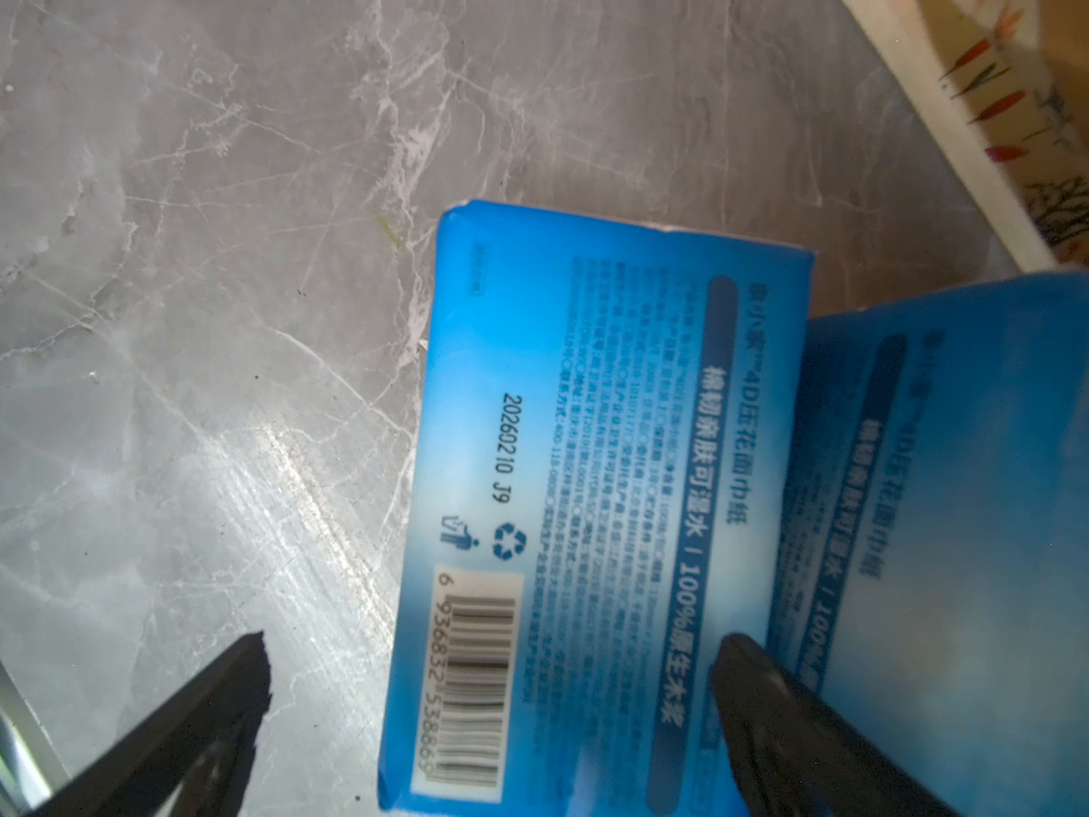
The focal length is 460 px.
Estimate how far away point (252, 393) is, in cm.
17.0
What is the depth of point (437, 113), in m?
0.170
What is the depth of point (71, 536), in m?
0.170
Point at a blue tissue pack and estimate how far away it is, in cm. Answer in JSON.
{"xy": [597, 496], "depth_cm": 9.6}
